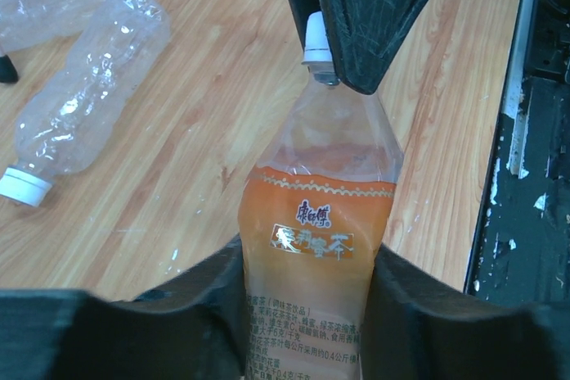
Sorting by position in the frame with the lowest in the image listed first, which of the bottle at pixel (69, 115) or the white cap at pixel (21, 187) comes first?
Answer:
The white cap.
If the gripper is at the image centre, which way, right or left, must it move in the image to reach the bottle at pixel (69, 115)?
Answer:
Left.
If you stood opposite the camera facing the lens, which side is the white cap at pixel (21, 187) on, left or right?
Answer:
Right.
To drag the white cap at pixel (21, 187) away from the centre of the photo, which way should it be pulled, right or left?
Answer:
Left.
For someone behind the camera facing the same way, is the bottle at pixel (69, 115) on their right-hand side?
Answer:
No.
